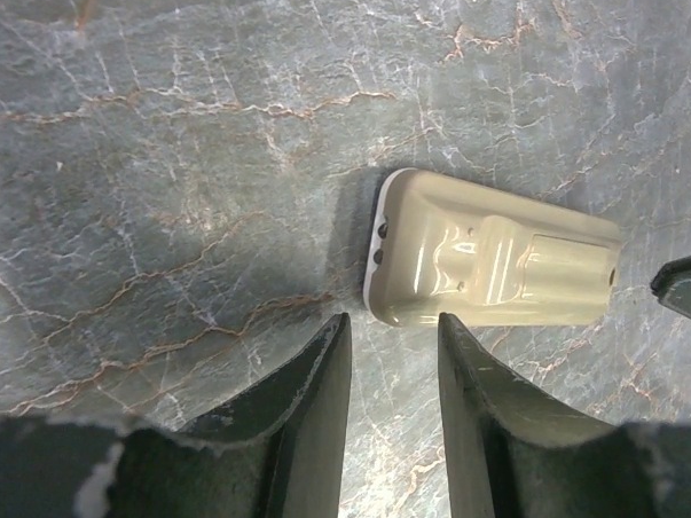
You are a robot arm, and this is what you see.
Q1. Range to the point at (508, 205)?
[A] 16.3 centimeters [B] 24.0 centimeters
A1. A

Q2. Give me the range from the camera to the point at (585, 185).
[A] 33.1 centimeters [B] 75.4 centimeters [C] 21.9 centimeters [D] 50.0 centimeters
A2. C

Q3. What is the depth value of the point at (555, 334)?
[A] 22.8 centimeters [B] 13.1 centimeters [C] 7.5 centimeters
A3. A

Q4. Find the depth of the point at (195, 240).
[A] 56.0 centimeters [B] 13.0 centimeters [C] 116.3 centimeters [D] 27.0 centimeters
A4. B

Q5. Is the point at (171, 277) farther from the camera than the point at (430, 417), or is it the other way around?
[A] the point at (171, 277) [B] the point at (430, 417)
A5. B

